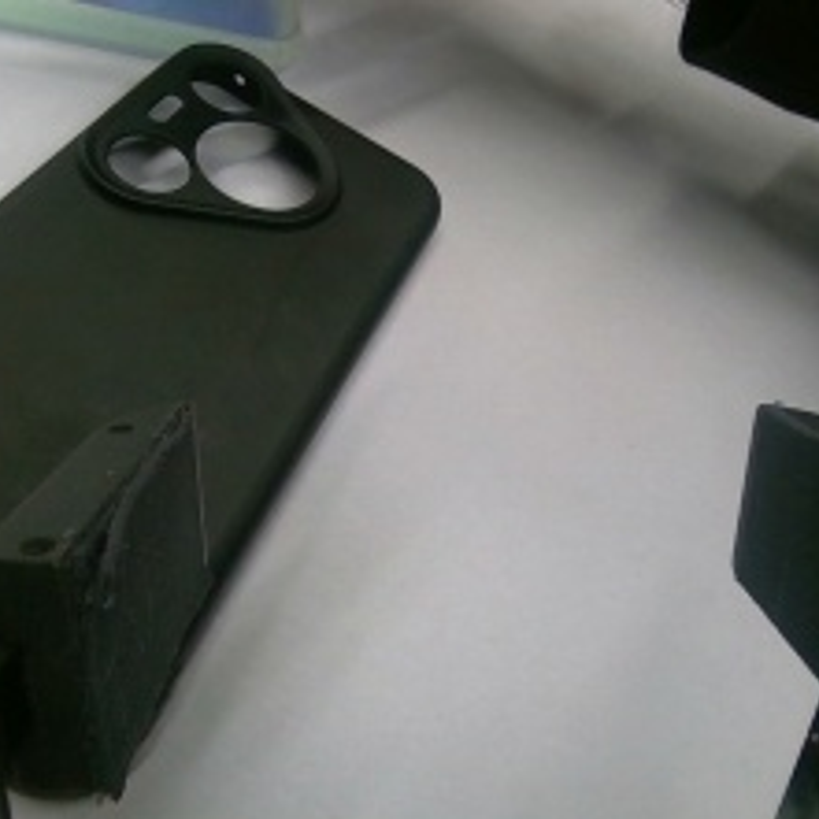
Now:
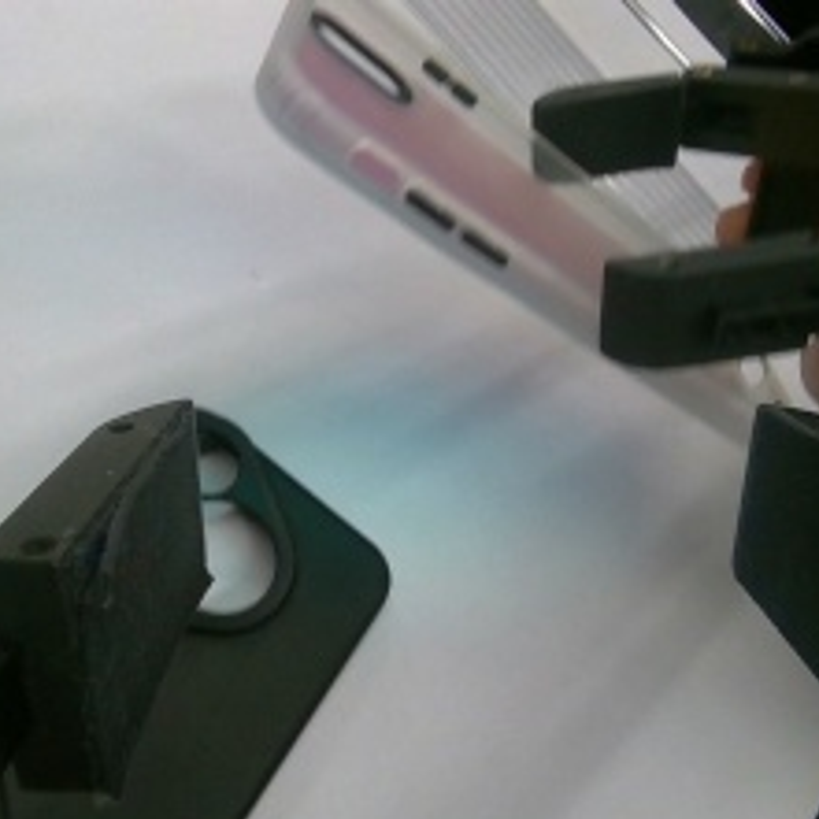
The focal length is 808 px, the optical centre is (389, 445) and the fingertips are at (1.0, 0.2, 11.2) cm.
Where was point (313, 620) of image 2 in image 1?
[361, 226]
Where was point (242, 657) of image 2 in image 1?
[299, 249]
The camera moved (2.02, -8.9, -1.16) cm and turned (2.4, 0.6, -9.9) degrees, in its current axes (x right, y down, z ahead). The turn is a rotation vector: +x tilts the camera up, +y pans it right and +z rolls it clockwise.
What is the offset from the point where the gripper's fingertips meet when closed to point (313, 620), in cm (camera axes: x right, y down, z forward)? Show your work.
In image 1: (361, 226)
Lens distortion: small
Without the rotation = (361, 226) rotated by (-2.4, -0.6, 9.9) degrees = (388, 259)
Shift in y = 259 - 620 = -361 px
Pixels from centre = 259 - 445 = -186 px
Depth = (focal length × move down - pixels from centre × move ahead) / shift = (808 × (-8.9) - (-186) × (-1.16)) / (-361) = (-7191.2 - 215.76) / (-361) = -7406.96 / (-361) = 20.5 cm
Right of the camera = (x - centre x) × depth / focal length = (313 - 389) × 20.5 / 808 = -1.9 cm
Down from the camera = (y - centre y) × depth / focal length = (620 - 445) × 20.5 / 808 = 4.4 cm
Offset = (right, down, depth) - fingertips = (-1.9, 4.4, 20.5) - (1.0, 0.2, 11.2) = (-2.9, 4.2, 9.3) cm
Is that point where the fingertips would close? no
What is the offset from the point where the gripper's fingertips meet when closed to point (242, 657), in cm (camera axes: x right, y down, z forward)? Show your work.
In image 1: (299, 249)
Lens distortion: small
Without the rotation = (299, 249) rotated by (-2.4, -0.6, 9.9) degrees = (323, 271)
Shift in y = 271 - 657 = -386 px
Pixels from centre = 271 - 445 = -174 px
Depth = (focal length × move down - pixels from centre × move ahead) / shift = (808 × (-8.9) - (-174) × (-1.16)) / (-386) = (-7191.2 - 201.84) / (-386) = -7393.04 / (-386) = 19.2 cm
Right of the camera = (x - centre x) × depth / focal length = (242 - 389) × 19.2 / 808 = -3.5 cm
Down from the camera = (y - centre y) × depth / focal length = (657 - 445) × 19.2 / 808 = 5.0 cm
Offset = (right, down, depth) - fingertips = (-3.5, 5.0, 19.2) - (1.0, 0.2, 11.2) = (-4.5, 4.8, 8.0) cm
Is that point where the fingertips would close? no
